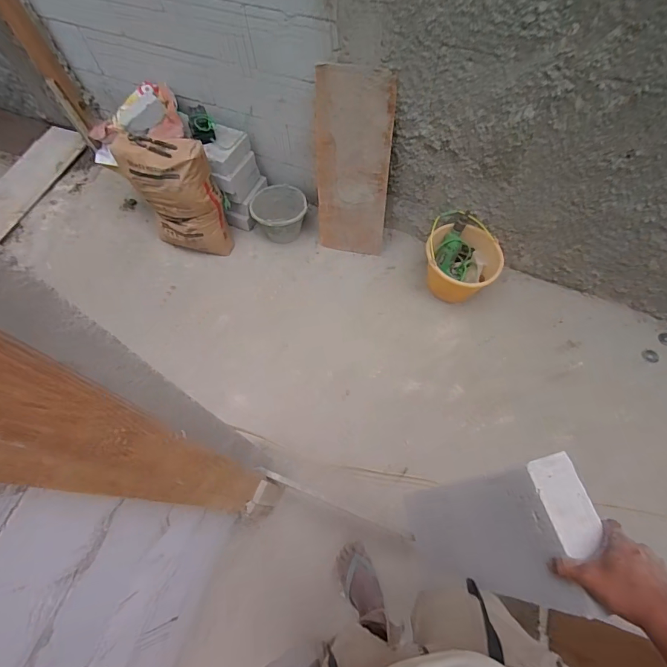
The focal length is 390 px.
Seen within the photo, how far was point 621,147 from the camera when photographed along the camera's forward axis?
44.38 inches

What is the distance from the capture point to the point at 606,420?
165.4cm

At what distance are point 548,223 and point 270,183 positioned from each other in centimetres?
120.9

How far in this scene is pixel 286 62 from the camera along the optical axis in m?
1.371

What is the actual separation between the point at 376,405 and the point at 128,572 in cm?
93.1

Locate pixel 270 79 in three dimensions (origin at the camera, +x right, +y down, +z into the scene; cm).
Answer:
(-23.2, -94.3, 145.9)

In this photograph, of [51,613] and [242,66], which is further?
[242,66]

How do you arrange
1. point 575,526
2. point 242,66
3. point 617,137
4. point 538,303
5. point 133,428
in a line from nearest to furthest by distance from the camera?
point 133,428 < point 575,526 < point 617,137 < point 242,66 < point 538,303

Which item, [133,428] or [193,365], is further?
[193,365]

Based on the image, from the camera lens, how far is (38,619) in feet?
1.730

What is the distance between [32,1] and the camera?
1.617 meters

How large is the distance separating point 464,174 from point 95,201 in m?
1.778

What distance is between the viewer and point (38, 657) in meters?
0.550

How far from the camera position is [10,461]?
1.105 feet

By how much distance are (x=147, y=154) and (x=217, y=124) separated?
34.0 centimetres

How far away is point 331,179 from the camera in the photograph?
156.2cm

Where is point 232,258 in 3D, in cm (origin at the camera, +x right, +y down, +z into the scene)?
(-46.5, -34.3, 180.7)

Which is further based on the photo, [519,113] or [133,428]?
[519,113]

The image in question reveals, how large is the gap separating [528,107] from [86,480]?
1.389 metres

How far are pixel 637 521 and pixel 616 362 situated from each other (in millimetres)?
608

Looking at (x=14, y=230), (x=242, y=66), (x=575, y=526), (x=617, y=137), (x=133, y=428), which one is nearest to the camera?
(x=133, y=428)

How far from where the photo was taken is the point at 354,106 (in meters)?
1.349

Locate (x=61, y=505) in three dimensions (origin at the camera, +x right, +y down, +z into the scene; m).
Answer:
(-0.344, 0.219, 0.498)
